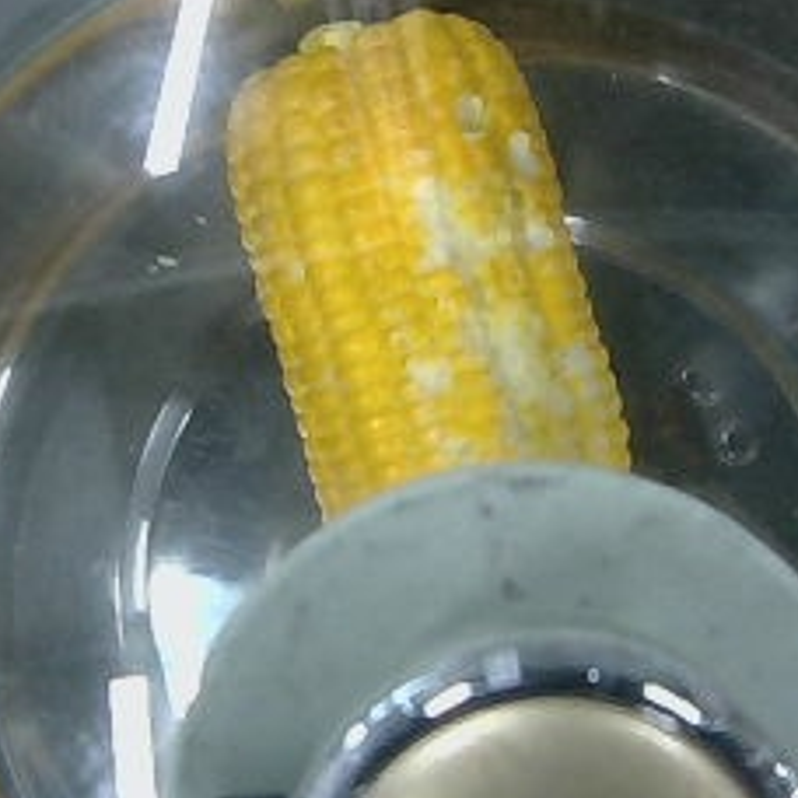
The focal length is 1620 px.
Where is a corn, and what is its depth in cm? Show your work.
Location: (425, 306)
Opposite edges: (265, 306), (565, 221)
Size in the image = sqrt((565 - 265)**2 + (306 - 221)**2) = 312 px
Actual size ~ 4.8 cm
Distance = focal length * actual size / size in the image = 1620 * 4.8 / 312 = 24.9 cm
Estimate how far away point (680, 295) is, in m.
0.289
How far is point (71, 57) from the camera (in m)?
0.225
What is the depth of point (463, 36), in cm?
24.6
